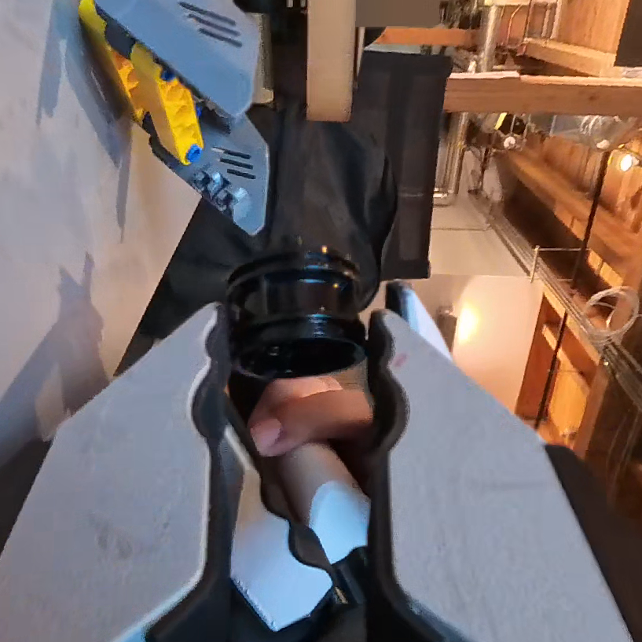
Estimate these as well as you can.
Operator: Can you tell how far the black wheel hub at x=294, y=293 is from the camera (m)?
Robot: I'd estimate 0.132 metres.
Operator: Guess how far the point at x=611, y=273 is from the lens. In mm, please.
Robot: 5086 millimetres.
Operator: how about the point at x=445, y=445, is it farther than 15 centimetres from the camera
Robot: Nope
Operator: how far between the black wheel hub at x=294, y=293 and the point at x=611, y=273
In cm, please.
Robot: My estimate is 545.9 centimetres.
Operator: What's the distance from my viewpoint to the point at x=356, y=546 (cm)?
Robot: Approximately 20.0 centimetres.
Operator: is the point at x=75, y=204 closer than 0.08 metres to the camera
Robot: Nope
